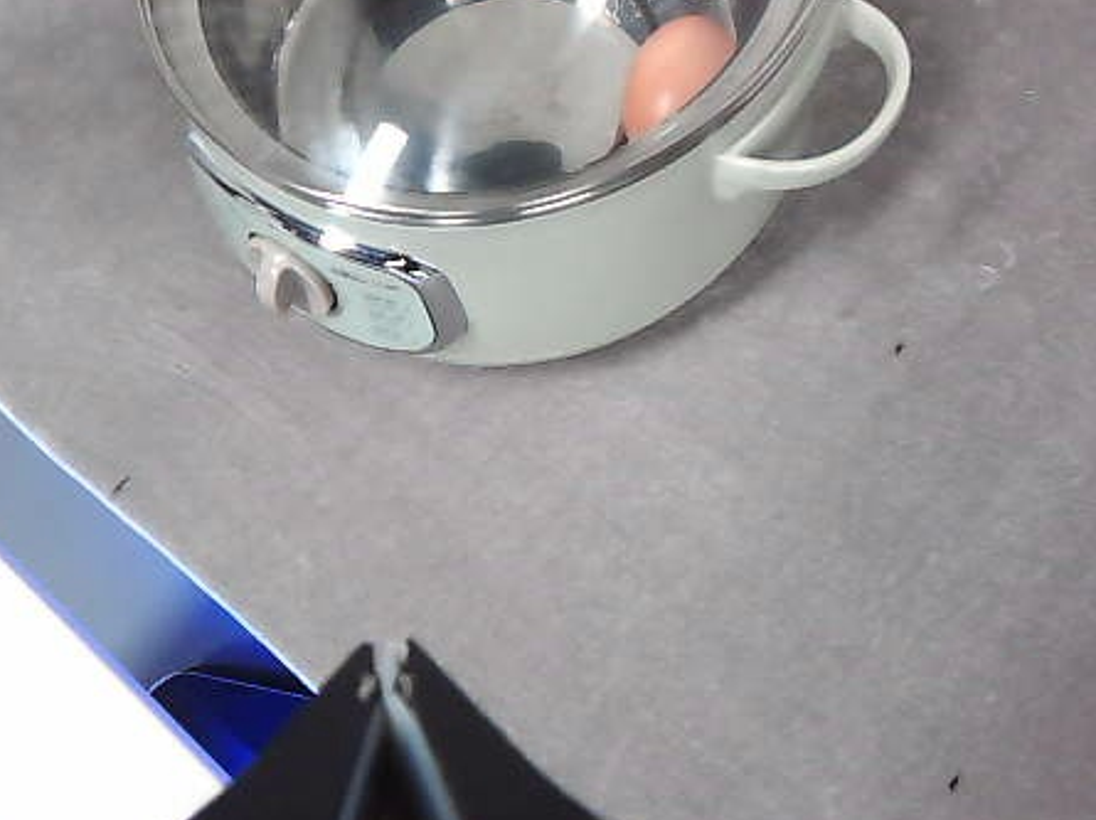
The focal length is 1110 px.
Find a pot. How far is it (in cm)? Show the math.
Location: (543, 267)
Endpoints: (185, 118), (900, 118)
Size in pixels = 900 - 185 = 715 px
True size ≈ 23.0 cm
Depth = focal length · true size / size in pixels = 1110 · 23.0 / 715 = 35.7 cm
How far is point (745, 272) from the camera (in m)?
0.469
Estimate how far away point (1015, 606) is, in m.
0.410
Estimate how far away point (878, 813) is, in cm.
39.8
